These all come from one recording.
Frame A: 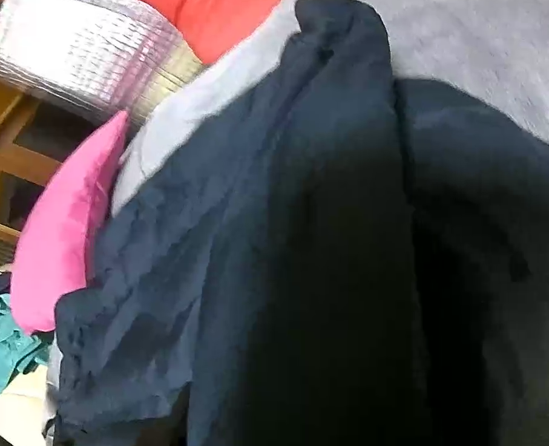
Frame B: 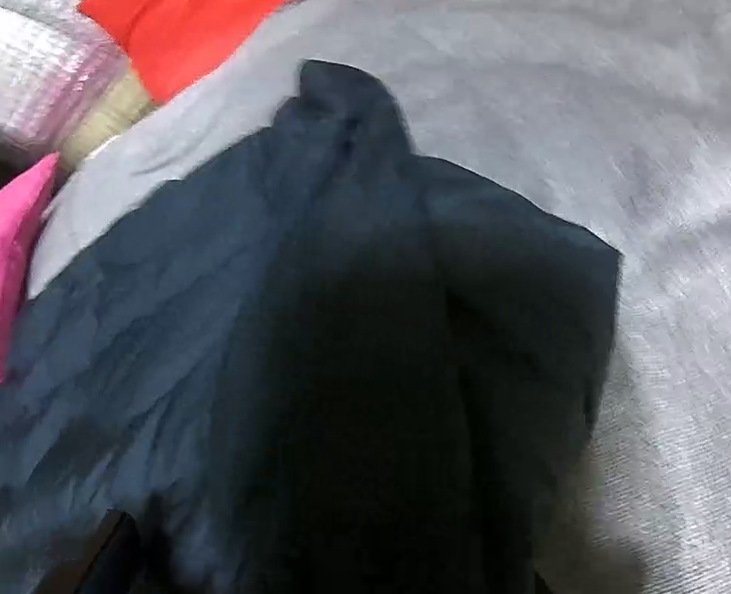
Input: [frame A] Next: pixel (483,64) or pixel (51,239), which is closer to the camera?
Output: Pixel (483,64).
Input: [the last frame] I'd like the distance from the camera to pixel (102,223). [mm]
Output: 479 millimeters.
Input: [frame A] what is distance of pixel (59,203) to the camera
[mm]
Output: 563 millimeters.
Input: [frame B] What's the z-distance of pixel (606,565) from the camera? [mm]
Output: 96 millimeters.
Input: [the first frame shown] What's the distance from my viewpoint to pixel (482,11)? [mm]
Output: 165 millimeters.
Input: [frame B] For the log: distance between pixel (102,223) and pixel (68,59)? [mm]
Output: 524 millimeters.
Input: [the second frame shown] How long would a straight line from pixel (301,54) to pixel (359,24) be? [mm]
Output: 76 millimeters.
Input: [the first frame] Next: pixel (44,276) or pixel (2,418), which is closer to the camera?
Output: Pixel (44,276).
